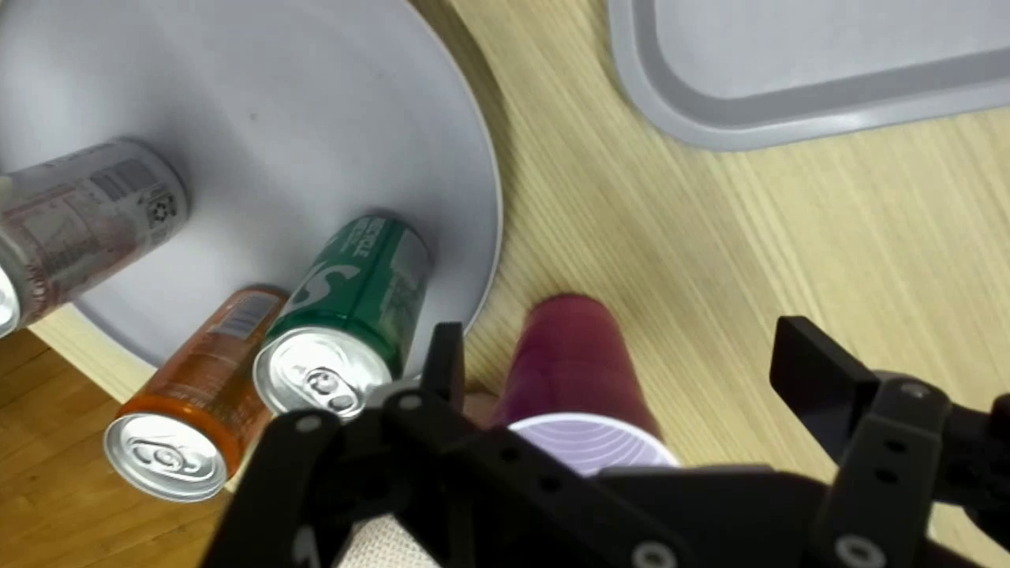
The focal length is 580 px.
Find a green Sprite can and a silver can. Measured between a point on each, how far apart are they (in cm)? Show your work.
Green Sprite can: at (338, 340), depth ~ 21.6 cm
Silver can: at (96, 203), depth ~ 24.9 cm
Gap across the image ~ 12.7 cm
Depth gap = 24.9 - 21.6 = 3.3 cm
Total distance = sqrt(gap across the image**2 + depth gap**2) = sqrt(12.7**2 + 3.3**2) = 13.1 cm
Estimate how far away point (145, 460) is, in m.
0.258
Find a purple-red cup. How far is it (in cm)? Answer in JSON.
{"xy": [573, 407], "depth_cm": 21.4}
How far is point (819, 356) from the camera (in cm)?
13.6
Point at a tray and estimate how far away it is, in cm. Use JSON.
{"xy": [748, 73], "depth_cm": 25.7}
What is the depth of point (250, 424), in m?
0.269
